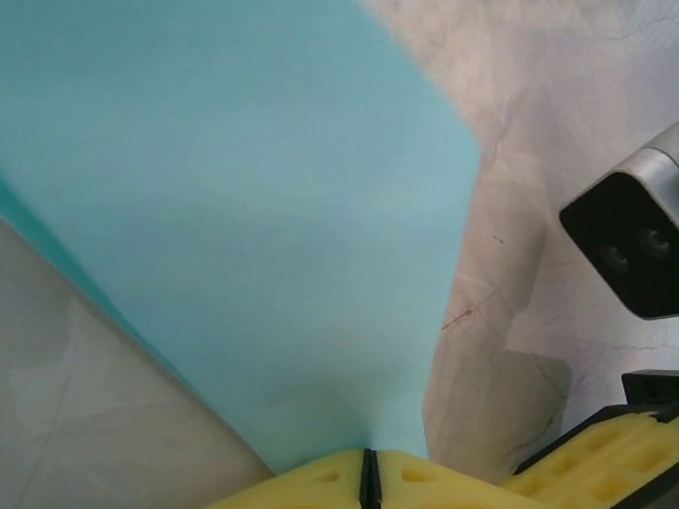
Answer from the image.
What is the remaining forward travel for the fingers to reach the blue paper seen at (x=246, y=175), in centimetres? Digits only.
1.4
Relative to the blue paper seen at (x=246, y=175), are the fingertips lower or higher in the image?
lower
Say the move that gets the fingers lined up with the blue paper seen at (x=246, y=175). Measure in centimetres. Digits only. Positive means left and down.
[+2.1, -5.5]
